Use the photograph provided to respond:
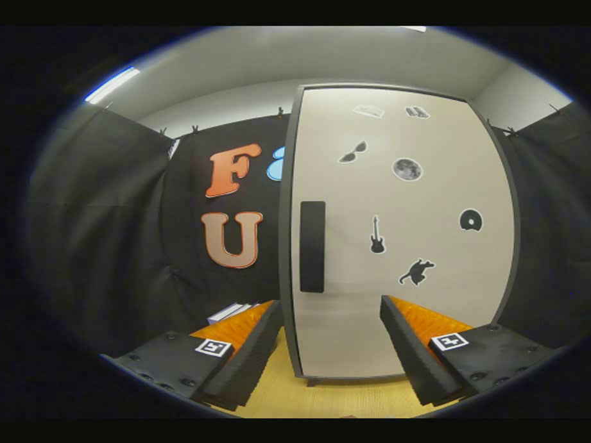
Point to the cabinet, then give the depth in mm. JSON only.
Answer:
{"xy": [400, 228], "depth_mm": 254}

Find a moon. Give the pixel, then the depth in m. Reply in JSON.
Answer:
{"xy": [407, 169], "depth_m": 0.261}

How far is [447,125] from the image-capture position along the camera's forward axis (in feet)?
0.831

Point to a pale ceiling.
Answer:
(311, 56)

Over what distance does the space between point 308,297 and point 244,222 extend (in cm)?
62.9

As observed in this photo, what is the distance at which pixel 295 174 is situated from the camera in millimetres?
296

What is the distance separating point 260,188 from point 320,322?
68.3cm

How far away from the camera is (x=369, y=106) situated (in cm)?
29.0

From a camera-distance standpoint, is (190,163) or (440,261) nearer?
(440,261)

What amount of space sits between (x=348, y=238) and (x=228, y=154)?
847 mm

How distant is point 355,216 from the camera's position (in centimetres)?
27.0

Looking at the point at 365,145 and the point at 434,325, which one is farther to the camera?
the point at 365,145

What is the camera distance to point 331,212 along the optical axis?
277 millimetres

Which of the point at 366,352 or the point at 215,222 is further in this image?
the point at 215,222

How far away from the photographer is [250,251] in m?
0.832

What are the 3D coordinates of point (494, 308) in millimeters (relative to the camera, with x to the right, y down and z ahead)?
(322, 164, 199)

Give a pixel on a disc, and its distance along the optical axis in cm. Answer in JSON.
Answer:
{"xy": [470, 220], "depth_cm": 22.8}

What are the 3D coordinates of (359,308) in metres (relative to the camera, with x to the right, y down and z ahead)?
(0.084, 0.138, 0.257)

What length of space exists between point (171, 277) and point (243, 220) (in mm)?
514

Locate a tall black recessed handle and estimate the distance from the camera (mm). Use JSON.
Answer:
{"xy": [312, 247], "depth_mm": 260}

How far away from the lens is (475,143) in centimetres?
23.6

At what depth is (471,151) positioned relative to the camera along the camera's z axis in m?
0.237

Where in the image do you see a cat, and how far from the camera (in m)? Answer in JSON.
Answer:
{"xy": [417, 272], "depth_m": 0.242}
